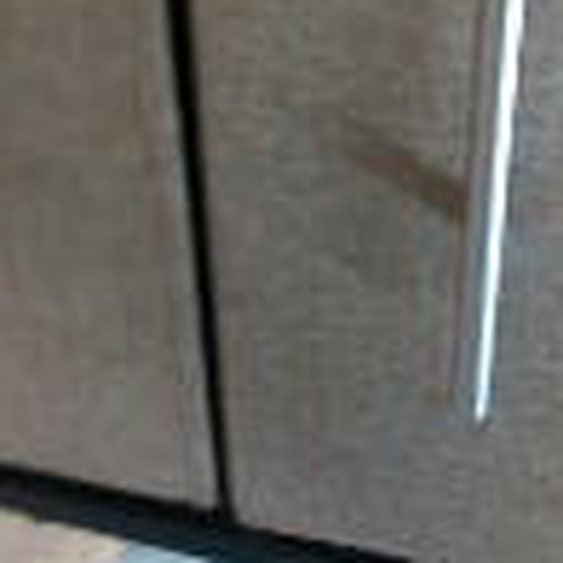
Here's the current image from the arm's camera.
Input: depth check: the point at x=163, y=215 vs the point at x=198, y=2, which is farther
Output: The point at x=163, y=215
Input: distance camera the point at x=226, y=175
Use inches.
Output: 10.6 inches
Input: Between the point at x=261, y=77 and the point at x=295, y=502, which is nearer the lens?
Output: The point at x=261, y=77
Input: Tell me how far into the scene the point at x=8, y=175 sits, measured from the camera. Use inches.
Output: 11.7 inches
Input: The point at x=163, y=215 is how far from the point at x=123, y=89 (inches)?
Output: 1.6 inches
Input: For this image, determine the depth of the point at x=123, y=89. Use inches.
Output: 10.6 inches
